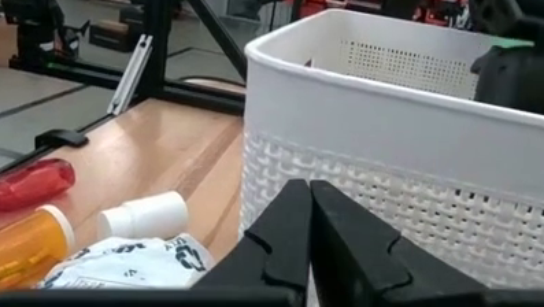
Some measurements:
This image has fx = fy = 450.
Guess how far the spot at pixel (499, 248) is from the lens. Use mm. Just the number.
131
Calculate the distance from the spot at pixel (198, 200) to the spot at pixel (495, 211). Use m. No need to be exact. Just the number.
0.37
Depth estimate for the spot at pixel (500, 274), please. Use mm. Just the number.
135
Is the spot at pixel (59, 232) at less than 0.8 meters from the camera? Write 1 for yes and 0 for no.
1
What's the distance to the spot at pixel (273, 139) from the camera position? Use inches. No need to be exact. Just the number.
5
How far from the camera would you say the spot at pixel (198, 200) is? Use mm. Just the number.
472
